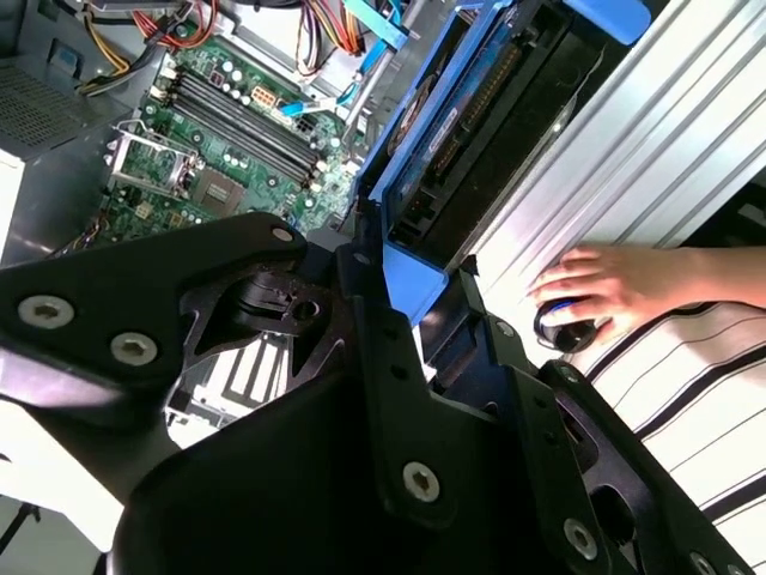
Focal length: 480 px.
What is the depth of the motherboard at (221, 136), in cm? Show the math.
Real size ≈ 19.3 cm
Edges: (113, 142), (341, 131)
Size in pixels = √((341 − 113)² + (142 − 131)²) = 228 px
Distance = focal length × real size ÷ size in pixels = 480 × 19.3 ÷ 228 = 40.6 cm
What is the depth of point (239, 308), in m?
0.102
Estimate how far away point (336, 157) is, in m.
0.428
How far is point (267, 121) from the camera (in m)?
0.408
